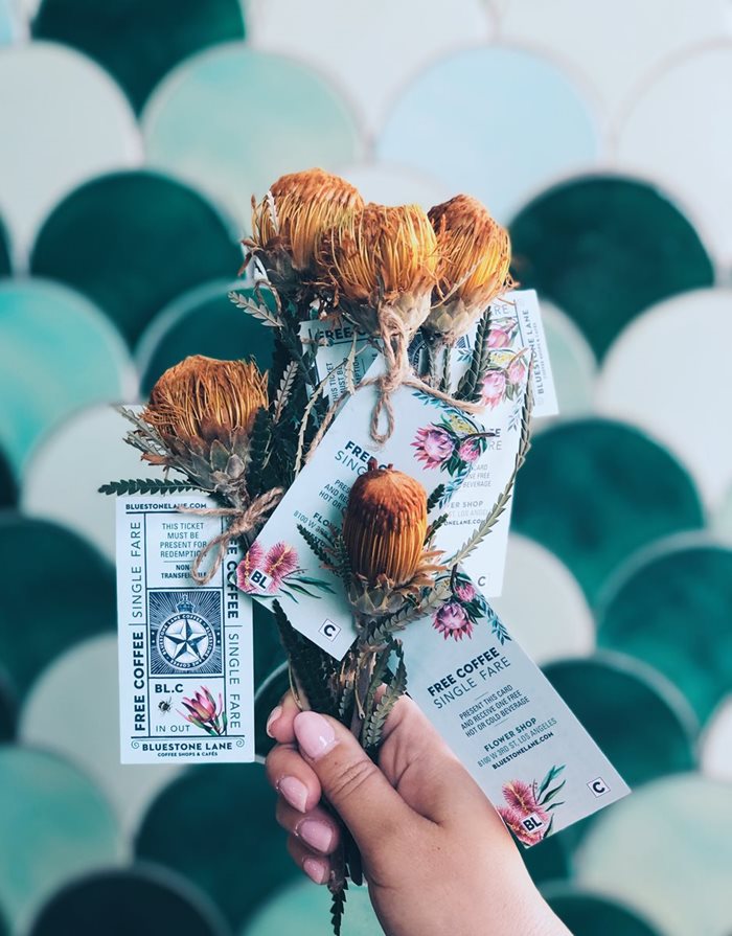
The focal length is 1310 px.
Query: which one closer to camera, the green tile seen at 247,124 or the dried orange flower seen at 466,265? Answer in a sentence.
Result: Between the dried orange flower seen at 466,265 and the green tile seen at 247,124, the nearer to the camera turns out to be the dried orange flower.
Query: checking depth order, the white card seen at 180,638 or pixel 269,103 nearer the camera? Answer in a sentence.
Result: Comparing the white card seen at 180,638 with pixel 269,103, the nearer to the camera is the white card seen at 180,638.
Query: Please report the distance between the lens and the twine bow seen at 231,530. Answer in a sentence.
Result: Along the camera's viewing axis, the twine bow seen at 231,530 is 55.0 centimetres out.
Query: Depth of pixel 192,119 from the viewer? Answer in a sentence.
Result: In this image, the depth of pixel 192,119 is roughly 82.3 centimetres.
